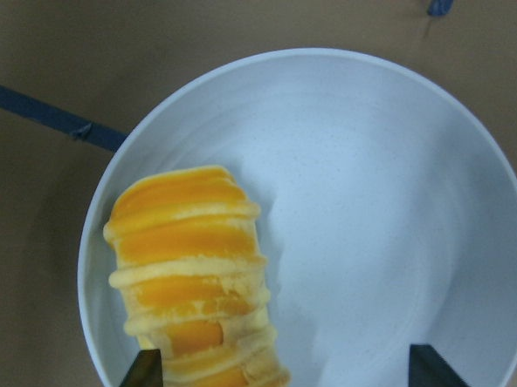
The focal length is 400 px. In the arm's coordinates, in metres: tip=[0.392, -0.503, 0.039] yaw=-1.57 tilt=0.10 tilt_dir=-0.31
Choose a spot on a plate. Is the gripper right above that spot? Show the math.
Plate: pixel (393, 228)
Where the gripper would land: (282, 355)
Error right in the picture ≈ 0.059 m
Error up in the picture ≈ 0.049 m
Picture right, in the arm's axes = (cos(yaw), sin(yaw)) = (cos(-1.57), sin(-1.57)) = (0.001, -1.000)
Picture up, in the arm's axes = (-sin(yaw), cos(yaw)) = (1.000, 0.001)
Move = error right * picture right + error up * picture up = 0.059 * (0.001, -1.000) + 0.049 * (1.000, 0.001) = (0.049, -0.059) m
Goal = tip + move = (0.392, -0.503) + (0.049, -0.059) = (0.441, -0.562) m
Length of the move = sqrt(0.049^2 + (-0.059)^2) = 0.077 m
Lined up (within 0.02 m)? 0.077 >= 0.02, so no
